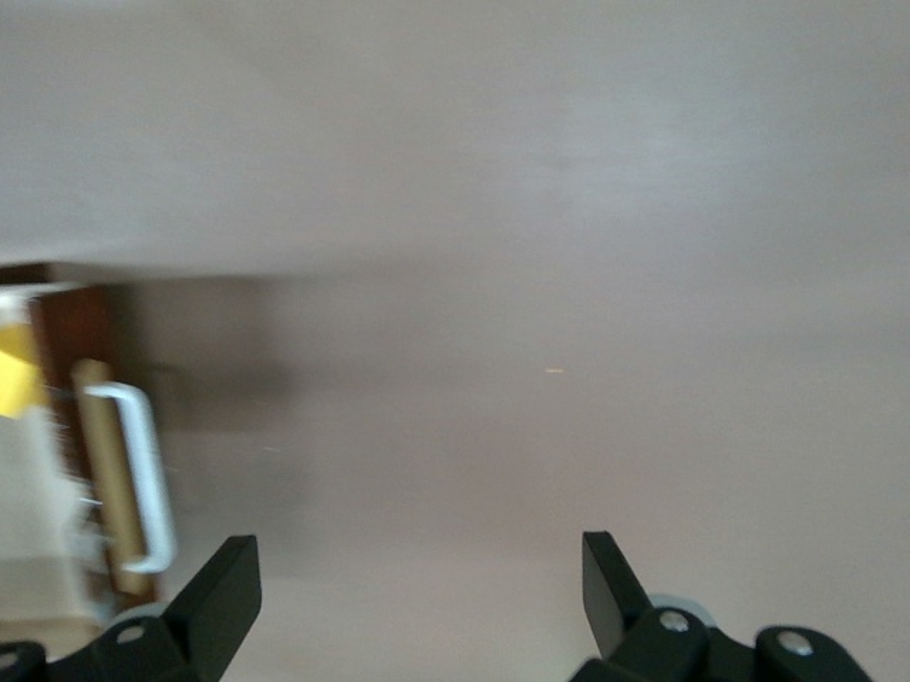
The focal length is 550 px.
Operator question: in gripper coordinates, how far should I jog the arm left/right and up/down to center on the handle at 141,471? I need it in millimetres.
left 246 mm, down 77 mm
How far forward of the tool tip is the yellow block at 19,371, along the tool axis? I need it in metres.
0.255 m
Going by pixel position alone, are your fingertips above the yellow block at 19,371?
no
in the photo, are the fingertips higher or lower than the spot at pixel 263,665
higher
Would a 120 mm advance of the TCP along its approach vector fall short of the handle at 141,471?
yes
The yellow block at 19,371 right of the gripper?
no
